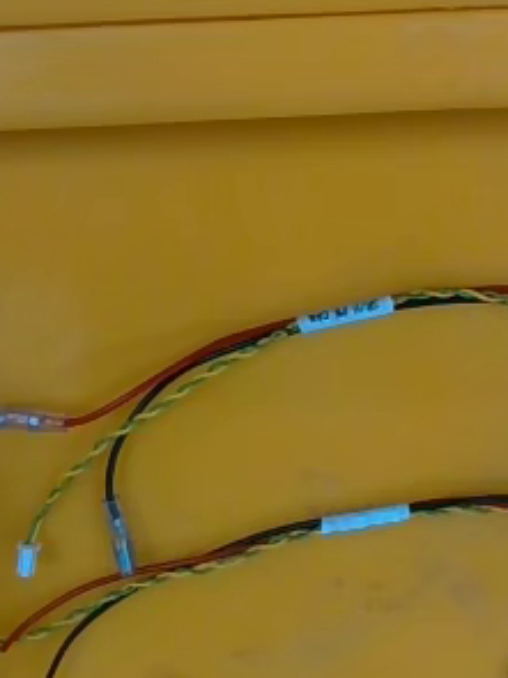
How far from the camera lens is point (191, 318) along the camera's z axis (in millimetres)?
225

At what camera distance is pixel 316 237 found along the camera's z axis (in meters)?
0.215

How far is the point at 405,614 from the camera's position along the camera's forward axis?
0.839 feet

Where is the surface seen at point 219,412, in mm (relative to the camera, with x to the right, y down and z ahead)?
(-8, 19, 235)

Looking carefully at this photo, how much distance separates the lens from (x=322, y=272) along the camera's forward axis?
0.717 feet

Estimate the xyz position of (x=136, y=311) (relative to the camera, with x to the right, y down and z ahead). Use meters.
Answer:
(-0.028, -0.007, 0.226)

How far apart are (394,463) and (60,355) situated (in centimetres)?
8.9

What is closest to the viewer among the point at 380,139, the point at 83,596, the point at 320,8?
the point at 320,8

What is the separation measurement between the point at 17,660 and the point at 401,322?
15.0cm

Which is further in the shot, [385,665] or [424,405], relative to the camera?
[385,665]

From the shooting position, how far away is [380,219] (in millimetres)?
212

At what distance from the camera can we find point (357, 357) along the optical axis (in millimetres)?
226

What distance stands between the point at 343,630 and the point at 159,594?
53 millimetres

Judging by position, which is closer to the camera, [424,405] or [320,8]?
[320,8]

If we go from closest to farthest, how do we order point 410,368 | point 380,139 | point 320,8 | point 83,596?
point 320,8
point 380,139
point 410,368
point 83,596

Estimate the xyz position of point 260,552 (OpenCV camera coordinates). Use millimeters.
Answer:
(2, 58, 251)

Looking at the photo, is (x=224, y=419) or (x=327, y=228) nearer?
(x=327, y=228)

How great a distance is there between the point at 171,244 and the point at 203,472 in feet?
0.204

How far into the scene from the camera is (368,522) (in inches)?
9.62

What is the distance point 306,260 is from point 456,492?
0.249 ft

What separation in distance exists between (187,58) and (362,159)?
0.076 meters

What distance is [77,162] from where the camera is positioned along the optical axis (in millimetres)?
212

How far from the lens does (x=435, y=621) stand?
0.256m
